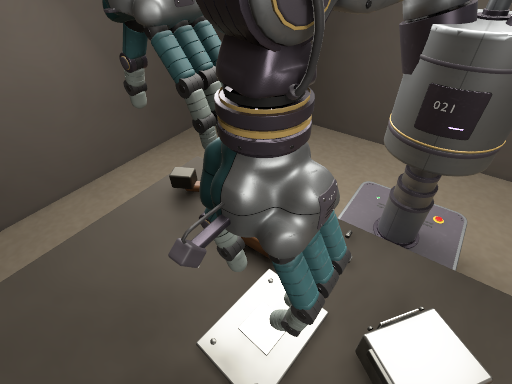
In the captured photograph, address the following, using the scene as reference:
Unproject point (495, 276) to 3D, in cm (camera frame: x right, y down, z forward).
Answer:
(125.1, 44.1, 144.7)

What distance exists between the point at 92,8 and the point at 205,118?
1940 mm

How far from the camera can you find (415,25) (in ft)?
2.51

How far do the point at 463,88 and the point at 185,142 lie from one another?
219.8 cm

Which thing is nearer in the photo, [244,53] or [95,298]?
[244,53]

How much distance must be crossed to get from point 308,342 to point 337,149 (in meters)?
2.08

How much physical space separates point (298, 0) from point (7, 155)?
2.15m

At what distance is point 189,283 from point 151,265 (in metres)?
0.11

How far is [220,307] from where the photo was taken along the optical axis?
586mm

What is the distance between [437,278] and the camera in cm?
62.2

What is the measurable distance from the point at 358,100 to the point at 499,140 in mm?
1667

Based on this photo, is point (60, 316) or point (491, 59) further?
point (491, 59)

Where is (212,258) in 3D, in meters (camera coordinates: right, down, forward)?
(-0.107, 0.163, 0.680)

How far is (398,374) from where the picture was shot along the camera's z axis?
0.42 meters

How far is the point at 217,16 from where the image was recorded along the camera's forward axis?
0.18 meters

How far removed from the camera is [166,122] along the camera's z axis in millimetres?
2517

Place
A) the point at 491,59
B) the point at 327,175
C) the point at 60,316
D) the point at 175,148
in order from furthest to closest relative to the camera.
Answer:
the point at 175,148
the point at 491,59
the point at 60,316
the point at 327,175

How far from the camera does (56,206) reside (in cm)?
195.3

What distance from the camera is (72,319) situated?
575mm

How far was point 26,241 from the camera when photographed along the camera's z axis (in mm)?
1719

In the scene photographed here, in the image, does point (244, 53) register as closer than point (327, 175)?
Yes

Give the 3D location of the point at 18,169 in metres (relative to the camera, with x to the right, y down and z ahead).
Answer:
(-1.491, -0.141, 1.740)

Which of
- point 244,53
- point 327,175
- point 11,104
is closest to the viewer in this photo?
point 244,53
